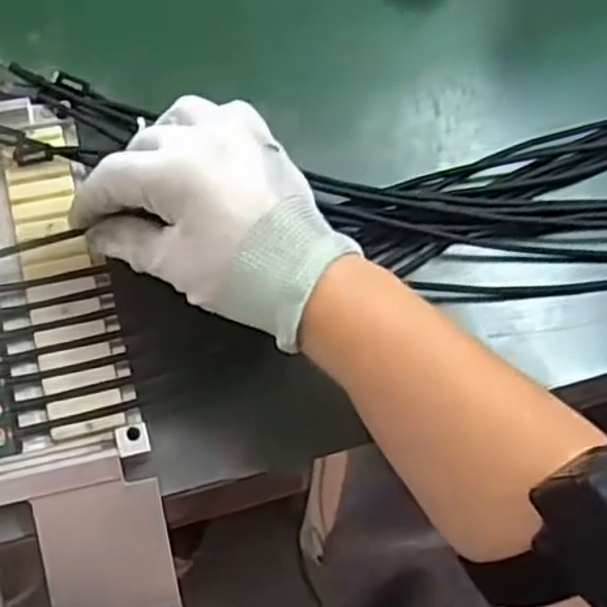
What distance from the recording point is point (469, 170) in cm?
46.0

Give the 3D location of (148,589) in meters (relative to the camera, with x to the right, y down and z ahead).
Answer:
(-0.069, 0.125, 0.342)

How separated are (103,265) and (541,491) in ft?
0.724

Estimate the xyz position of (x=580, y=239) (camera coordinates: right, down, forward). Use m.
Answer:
(0.148, -0.036, 0.467)

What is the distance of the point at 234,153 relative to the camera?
329 millimetres

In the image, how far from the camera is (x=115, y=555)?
1.113 ft

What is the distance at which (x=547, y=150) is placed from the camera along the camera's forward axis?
1.551 ft

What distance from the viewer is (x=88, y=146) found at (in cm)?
41.5

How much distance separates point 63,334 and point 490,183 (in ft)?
0.803

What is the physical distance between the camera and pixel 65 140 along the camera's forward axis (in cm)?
41.1

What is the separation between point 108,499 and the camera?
13.36 inches

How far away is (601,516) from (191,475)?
0.539 feet

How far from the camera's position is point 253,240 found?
0.321 meters

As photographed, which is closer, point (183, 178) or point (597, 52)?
point (183, 178)

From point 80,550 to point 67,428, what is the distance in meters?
0.053

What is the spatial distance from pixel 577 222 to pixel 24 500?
0.324 m

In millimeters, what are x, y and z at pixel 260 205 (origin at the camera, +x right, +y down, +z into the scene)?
(-19, -40, 325)

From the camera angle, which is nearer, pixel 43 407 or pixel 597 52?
pixel 43 407

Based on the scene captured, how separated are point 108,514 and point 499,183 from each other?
0.273 m

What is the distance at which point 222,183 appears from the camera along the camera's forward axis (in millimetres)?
323
